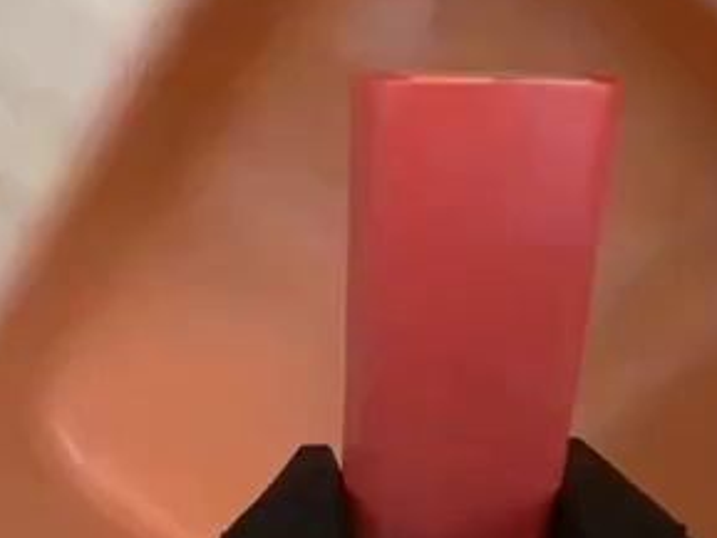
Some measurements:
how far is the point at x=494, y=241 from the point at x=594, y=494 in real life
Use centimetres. 2.8 centimetres
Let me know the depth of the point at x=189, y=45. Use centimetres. 18.2 centimetres
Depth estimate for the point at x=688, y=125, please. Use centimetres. 17.0 centimetres
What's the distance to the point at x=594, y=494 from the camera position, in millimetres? 81 millimetres
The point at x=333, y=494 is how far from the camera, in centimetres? 8.2 centimetres
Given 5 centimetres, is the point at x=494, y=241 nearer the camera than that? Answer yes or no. no
